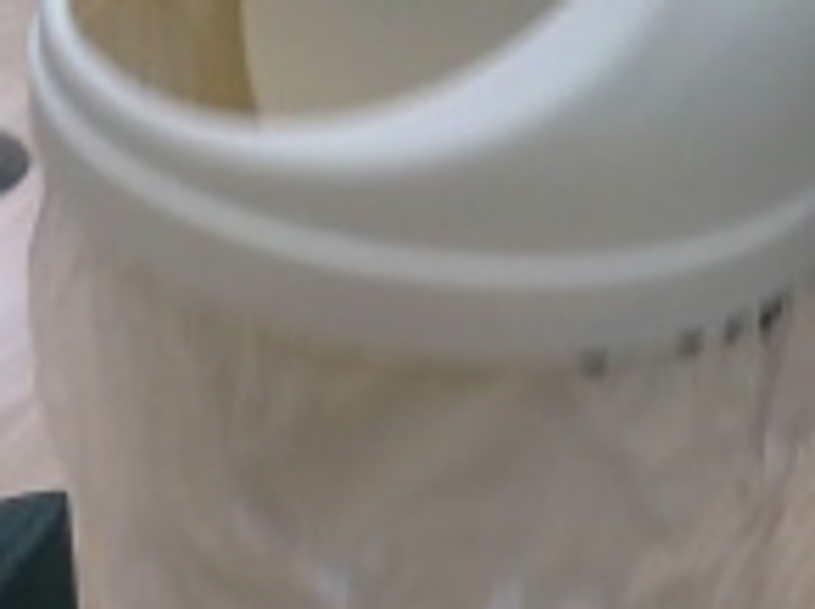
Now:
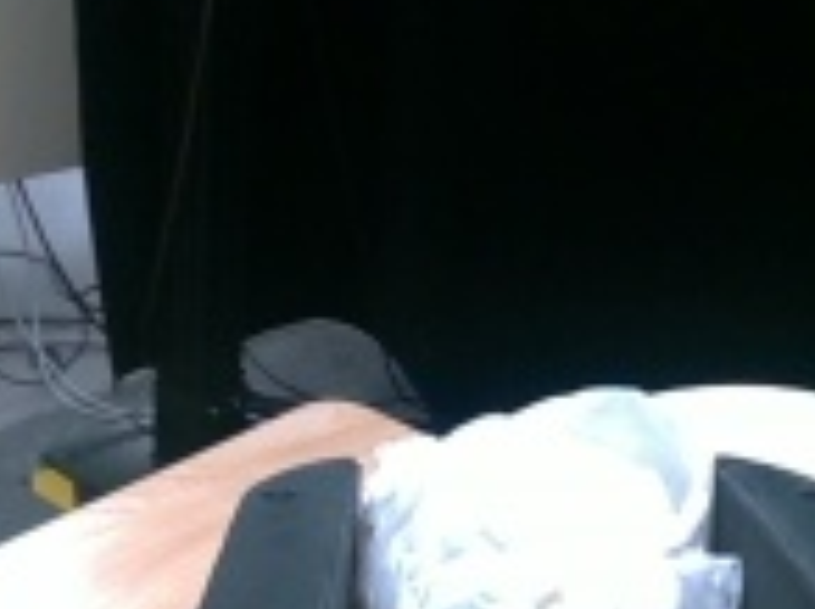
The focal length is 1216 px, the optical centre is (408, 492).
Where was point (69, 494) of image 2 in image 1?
hidden
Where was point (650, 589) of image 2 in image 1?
out of view
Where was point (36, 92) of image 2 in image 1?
out of view
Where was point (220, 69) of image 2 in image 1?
out of view
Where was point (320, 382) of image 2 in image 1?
out of view
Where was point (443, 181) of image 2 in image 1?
out of view
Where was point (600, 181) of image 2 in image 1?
out of view
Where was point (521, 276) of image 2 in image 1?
out of view
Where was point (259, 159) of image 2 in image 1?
out of view
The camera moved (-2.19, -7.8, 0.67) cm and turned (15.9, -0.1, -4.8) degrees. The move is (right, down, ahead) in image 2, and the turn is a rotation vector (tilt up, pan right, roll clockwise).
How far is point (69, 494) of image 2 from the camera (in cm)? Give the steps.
Match in image 1: hidden, so can't triangulate
Depth: about 161.5 cm
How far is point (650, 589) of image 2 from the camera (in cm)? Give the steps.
Match in image 1: out of view, so can't triangulate
Depth: about 9.2 cm
